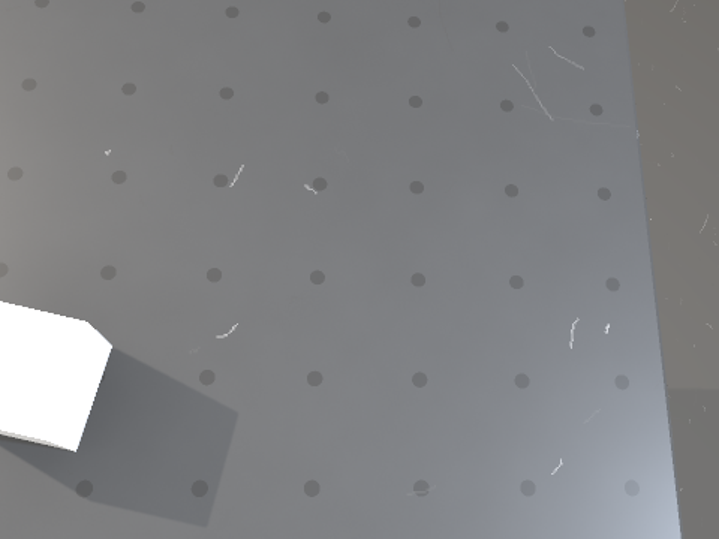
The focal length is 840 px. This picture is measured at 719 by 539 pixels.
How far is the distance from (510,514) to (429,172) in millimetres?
133

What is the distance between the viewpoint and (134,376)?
302 millimetres

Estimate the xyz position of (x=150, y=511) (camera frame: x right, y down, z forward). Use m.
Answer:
(-0.070, 0.082, 0.289)

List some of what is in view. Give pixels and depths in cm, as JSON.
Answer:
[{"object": "cube", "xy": [20, 373], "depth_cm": 26.3}]

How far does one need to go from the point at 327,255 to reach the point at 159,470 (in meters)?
0.097

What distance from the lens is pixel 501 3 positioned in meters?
0.360

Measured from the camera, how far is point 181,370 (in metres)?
0.304

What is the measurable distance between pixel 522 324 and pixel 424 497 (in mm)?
74

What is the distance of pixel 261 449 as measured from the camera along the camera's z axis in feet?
0.975

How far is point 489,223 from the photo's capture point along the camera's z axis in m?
0.328

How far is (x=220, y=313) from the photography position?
12.25 inches

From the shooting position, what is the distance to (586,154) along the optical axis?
0.340 m

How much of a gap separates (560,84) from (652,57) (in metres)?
0.798

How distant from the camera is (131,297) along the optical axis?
31.1 centimetres

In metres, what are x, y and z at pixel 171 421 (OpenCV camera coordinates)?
(-0.066, 0.053, 0.299)
